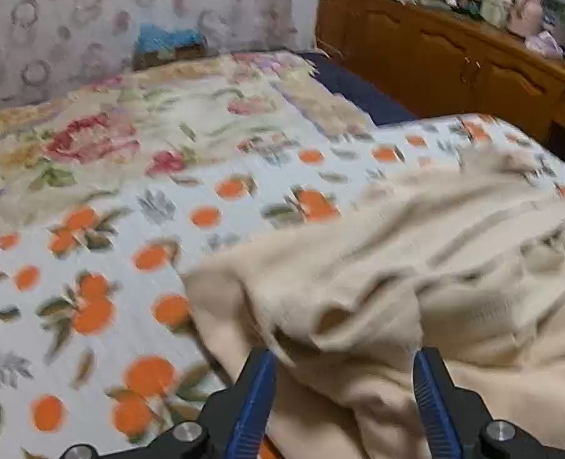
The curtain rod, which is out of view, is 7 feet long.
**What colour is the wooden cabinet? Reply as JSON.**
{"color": "brown"}

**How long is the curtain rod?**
7 feet

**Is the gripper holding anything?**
No, its fingers are open and nothing is gripped between them.

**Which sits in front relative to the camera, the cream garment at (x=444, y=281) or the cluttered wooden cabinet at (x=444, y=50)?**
The cream garment.

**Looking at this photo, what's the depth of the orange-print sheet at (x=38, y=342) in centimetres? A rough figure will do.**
Approx. 19cm.

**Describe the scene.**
A crumpled cream cloth lies on a white sheet printed with orange fruit and leaves. Behind it are a floral-patterned fabric and a brown wooden cabinet with items on top. Two blue and black gripper fingers show at the bottom of the view.

